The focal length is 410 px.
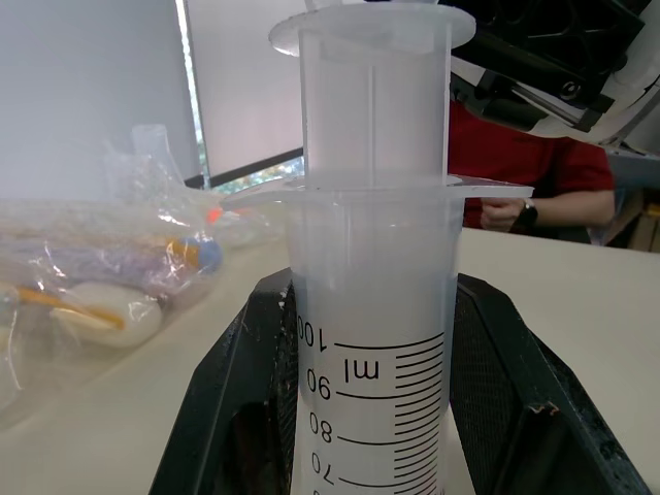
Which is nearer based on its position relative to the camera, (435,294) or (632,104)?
(435,294)

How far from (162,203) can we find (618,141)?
401mm

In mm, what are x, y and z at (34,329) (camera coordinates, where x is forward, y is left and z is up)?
(266, 197, -54)

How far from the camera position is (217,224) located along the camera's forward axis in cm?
44.9

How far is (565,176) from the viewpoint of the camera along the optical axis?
887mm

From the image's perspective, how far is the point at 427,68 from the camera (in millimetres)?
76

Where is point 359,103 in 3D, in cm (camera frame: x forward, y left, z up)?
(7.6, -0.6, 2.7)

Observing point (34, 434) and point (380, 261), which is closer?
point (380, 261)

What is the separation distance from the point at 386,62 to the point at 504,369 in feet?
0.187

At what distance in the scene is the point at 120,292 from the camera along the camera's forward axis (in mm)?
296

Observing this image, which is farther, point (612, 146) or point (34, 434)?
point (34, 434)

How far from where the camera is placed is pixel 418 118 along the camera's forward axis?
0.077 meters

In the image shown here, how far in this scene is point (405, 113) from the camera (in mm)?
76

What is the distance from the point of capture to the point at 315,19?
0.074m

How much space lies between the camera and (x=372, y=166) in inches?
3.04

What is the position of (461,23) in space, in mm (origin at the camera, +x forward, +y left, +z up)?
(77, -25, 43)

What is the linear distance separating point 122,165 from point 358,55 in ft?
1.502

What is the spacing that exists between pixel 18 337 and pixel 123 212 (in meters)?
0.165

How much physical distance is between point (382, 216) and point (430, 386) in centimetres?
3.7

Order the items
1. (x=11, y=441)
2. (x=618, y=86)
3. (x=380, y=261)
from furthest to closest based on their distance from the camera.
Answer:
(x=11, y=441) → (x=618, y=86) → (x=380, y=261)

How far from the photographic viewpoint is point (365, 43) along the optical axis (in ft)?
0.242

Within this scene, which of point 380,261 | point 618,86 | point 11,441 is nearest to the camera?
point 380,261

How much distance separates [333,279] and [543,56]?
0.307 ft
